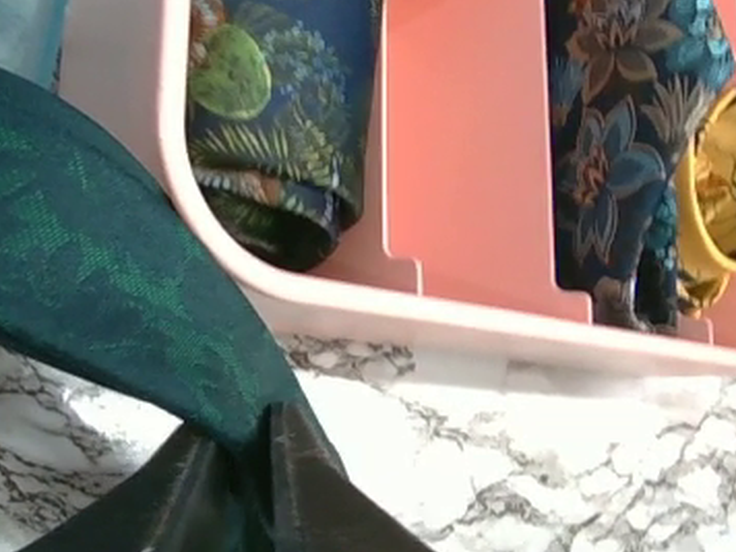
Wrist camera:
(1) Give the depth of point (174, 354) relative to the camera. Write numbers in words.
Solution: Twelve centimetres.
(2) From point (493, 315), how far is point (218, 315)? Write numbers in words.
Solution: Seven centimetres.
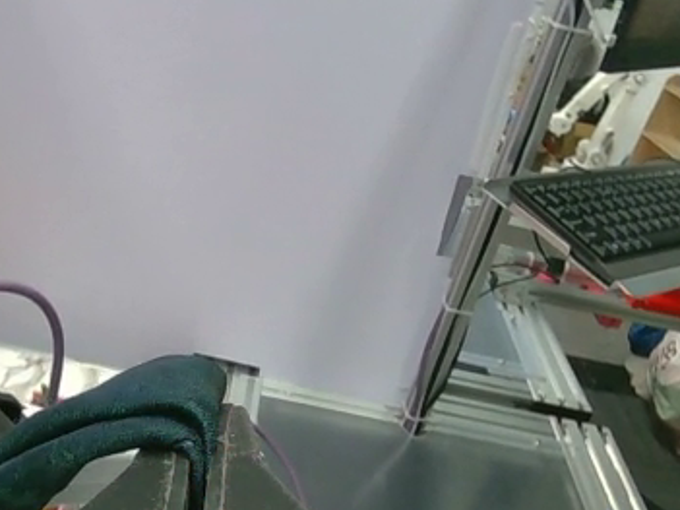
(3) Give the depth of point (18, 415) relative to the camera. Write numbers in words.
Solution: Forty-eight centimetres.
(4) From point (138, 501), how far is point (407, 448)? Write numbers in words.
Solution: Ninety-one centimetres.
